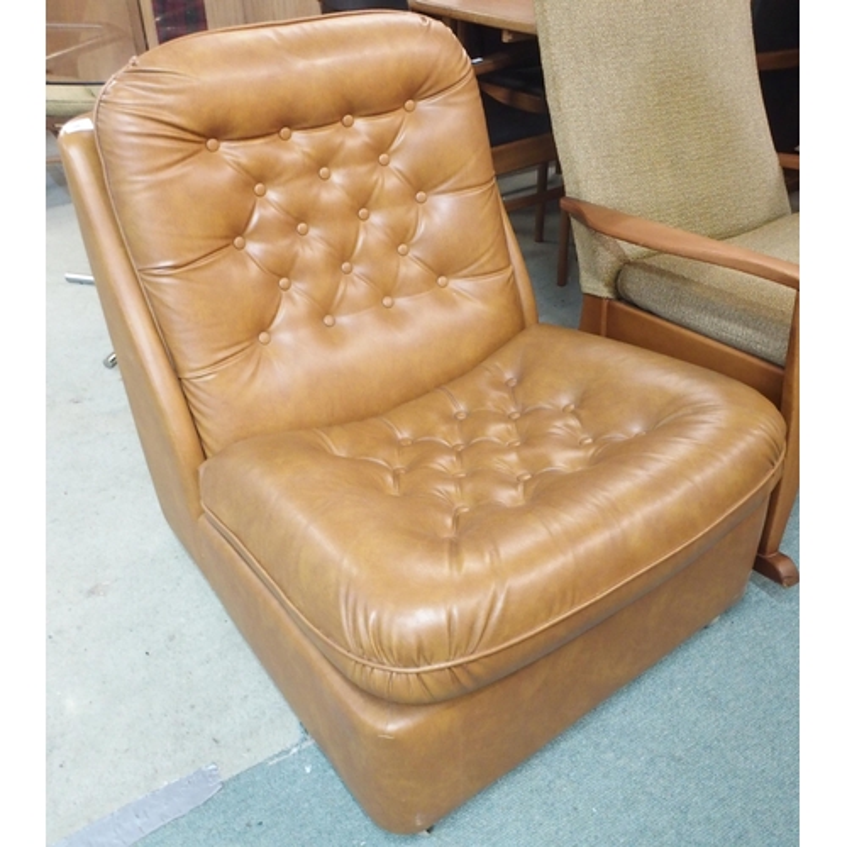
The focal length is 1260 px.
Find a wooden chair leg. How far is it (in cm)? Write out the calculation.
Pixel: (790, 478)
Endpoints: (776, 580), (797, 302)
Apparent span = √((797 − 776)² + (580 − 302)²) = 279 px
Actual span ≈ 40.4 cm
Depth = focal length × actual span / apparent span = 1260 × 40.4 / 279 = 182.5 cm
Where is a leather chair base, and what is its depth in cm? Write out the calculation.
Pixel: (493, 715)
Endpoints: (300, 715), (742, 593)
Apparent span = √((742 − 300)² + (715 − 593)²) = 459 px
Actual span ≈ 54.9 cm
Depth = focal length × actual span / apparent span = 1260 × 54.9 / 459 = 150.7 cm
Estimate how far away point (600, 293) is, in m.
2.013
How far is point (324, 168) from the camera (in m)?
1.742
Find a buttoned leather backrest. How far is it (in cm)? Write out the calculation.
Pixel: (312, 215)
Endpoints: (210, 33), (407, 398)
Apparent span = √((407 − 210)² + (398 − 33)²) = 415 px
Actual span ≈ 56.9 cm
Depth = focal length × actual span / apparent span = 1260 × 56.9 / 415 = 172.8 cm
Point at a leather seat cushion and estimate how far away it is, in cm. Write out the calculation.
Pixel: (492, 509)
Endpoints: (258, 570), (781, 427)
Apparent span = √((781 − 258)² + (570 − 427)²) = 542 px
Actual span ≈ 65.3 cm
Depth = focal length × actual span / apparent span = 1260 × 65.3 / 542 = 151.8 cm
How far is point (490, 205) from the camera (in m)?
1.874
